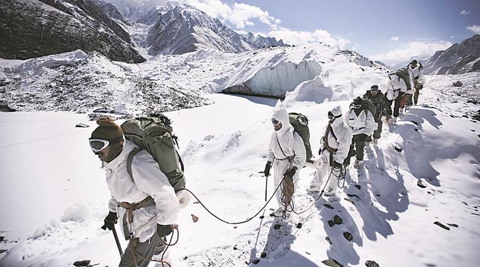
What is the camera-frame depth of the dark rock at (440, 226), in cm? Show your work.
Edges: (434, 221), (450, 229)
Real size across the view ≈ 31.4 cm
Size in the image = √((450 - 434)² + (229 - 221)²) = 18 px
Focal length ≈ 210 px
Depth = focal length · real size / size in the image = 210 · 31.4 / 18 = 366.3 cm
